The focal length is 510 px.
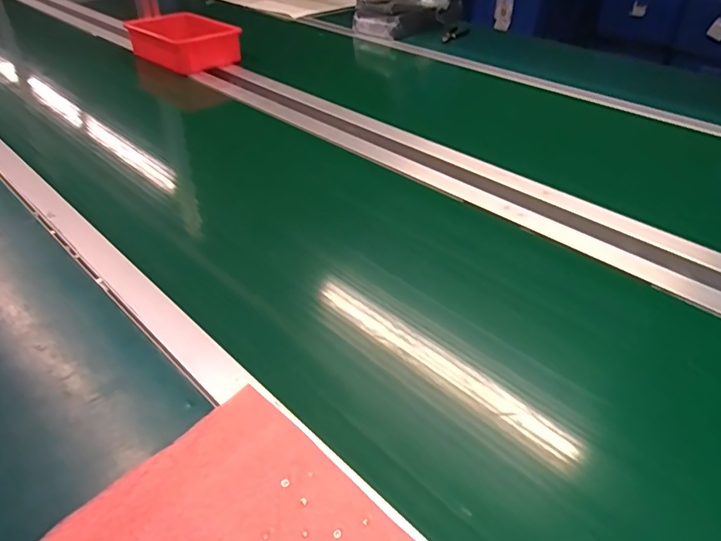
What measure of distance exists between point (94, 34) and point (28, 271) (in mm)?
1094

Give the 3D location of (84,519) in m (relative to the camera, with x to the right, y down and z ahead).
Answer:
(-0.188, 0.169, 0.351)

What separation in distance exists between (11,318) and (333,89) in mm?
1212

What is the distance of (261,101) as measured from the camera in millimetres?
979

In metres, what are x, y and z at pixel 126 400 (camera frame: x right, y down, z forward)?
(-0.202, 0.112, 0.444)

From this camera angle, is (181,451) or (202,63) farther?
(202,63)

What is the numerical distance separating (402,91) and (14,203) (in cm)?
116.1

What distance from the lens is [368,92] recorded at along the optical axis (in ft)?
5.170

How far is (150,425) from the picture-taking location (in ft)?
1.402

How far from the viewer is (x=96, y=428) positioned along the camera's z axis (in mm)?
425

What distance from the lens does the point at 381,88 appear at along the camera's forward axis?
1.552 metres

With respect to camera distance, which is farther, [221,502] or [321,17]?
[321,17]

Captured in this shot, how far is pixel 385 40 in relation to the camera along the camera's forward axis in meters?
1.399

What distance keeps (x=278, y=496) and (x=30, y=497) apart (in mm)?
186

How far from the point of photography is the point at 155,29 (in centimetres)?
121.4

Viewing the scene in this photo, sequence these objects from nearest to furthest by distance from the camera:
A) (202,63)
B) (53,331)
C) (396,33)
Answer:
1. (53,331)
2. (202,63)
3. (396,33)

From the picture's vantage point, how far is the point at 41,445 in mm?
412

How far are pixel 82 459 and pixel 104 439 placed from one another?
2.1 centimetres

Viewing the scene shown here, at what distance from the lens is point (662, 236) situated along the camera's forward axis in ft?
2.171

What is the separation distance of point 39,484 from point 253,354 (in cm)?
112.7

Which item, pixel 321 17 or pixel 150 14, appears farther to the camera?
pixel 321 17

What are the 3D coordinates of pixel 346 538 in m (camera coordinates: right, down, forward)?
(-0.009, 0.179, 0.344)

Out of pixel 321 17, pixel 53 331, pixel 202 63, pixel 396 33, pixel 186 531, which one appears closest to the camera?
pixel 186 531
